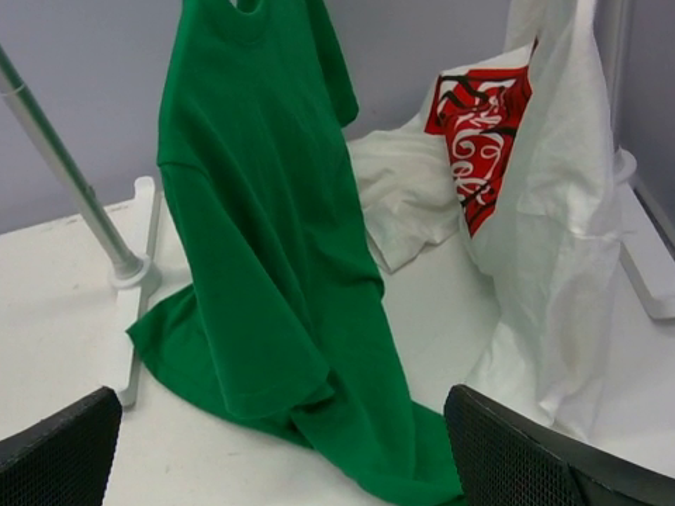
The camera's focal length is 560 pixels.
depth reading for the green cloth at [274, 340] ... 0.370 meters
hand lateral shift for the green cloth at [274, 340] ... 0.008 meters to the left
